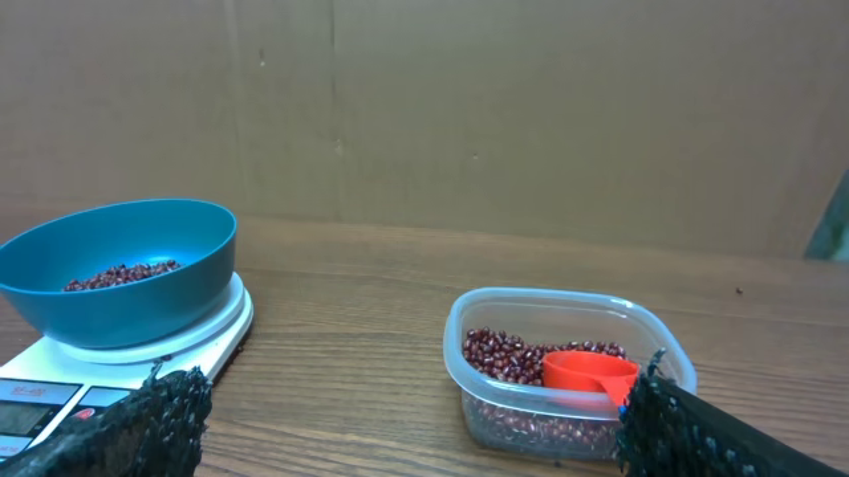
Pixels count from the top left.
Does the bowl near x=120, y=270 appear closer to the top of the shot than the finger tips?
yes

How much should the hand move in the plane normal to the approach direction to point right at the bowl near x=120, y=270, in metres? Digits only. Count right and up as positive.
-0.277, -0.120

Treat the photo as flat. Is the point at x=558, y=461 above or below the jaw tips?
below

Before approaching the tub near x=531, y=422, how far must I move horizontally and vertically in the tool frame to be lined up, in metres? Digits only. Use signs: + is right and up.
0.068, -0.144

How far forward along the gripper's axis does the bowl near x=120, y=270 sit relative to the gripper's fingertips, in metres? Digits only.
0.268

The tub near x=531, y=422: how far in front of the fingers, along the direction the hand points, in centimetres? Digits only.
12.3

